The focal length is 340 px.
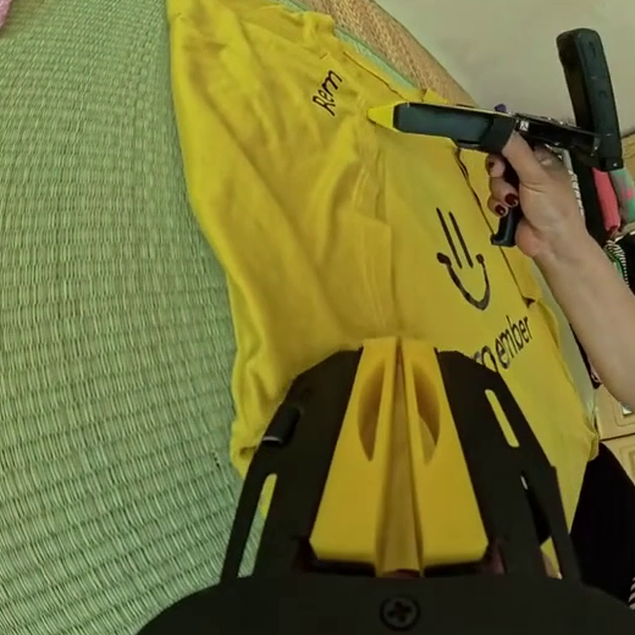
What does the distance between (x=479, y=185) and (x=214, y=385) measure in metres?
0.795

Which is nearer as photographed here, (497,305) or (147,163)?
(147,163)

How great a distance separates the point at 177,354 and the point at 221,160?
0.491 ft

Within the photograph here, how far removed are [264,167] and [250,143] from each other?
0.027 m

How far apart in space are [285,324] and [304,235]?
0.092 meters

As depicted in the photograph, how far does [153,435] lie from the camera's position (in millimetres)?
174

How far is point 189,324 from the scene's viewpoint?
0.215 m

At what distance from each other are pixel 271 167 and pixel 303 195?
0.039m

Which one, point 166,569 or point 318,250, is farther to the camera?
point 318,250

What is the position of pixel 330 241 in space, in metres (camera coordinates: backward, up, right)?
(-0.315, 0.070, 0.010)

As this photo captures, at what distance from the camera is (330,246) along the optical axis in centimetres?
31.3

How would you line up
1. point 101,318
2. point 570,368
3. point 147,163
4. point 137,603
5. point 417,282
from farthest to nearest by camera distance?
1. point 570,368
2. point 417,282
3. point 147,163
4. point 101,318
5. point 137,603

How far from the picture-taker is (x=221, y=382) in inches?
8.44

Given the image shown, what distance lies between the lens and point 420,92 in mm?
686

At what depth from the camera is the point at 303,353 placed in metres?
0.242

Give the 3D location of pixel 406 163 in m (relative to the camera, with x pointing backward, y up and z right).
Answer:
(-0.496, 0.242, 0.127)

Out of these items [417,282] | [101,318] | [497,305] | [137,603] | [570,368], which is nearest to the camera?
[137,603]

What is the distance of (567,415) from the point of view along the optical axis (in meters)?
0.644

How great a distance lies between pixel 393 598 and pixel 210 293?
0.707 feet

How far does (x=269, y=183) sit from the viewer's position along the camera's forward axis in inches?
11.25

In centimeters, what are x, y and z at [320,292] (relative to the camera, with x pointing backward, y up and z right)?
(-27.6, 2.0, 0.2)

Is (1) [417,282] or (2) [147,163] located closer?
(2) [147,163]

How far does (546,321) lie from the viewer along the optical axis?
772 millimetres
